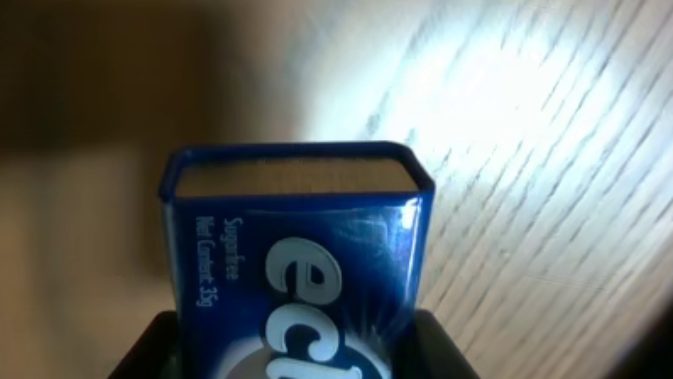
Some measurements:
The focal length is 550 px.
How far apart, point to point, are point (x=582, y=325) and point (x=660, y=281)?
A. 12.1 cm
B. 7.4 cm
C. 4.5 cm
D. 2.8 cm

D. 2.8 cm

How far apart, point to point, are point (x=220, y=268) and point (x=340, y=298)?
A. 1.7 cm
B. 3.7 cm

A. 1.7 cm

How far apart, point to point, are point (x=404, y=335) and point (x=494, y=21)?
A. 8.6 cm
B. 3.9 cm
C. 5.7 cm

A. 8.6 cm

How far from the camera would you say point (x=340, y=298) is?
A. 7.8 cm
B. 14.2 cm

A. 7.8 cm

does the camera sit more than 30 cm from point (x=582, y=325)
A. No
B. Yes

A. No

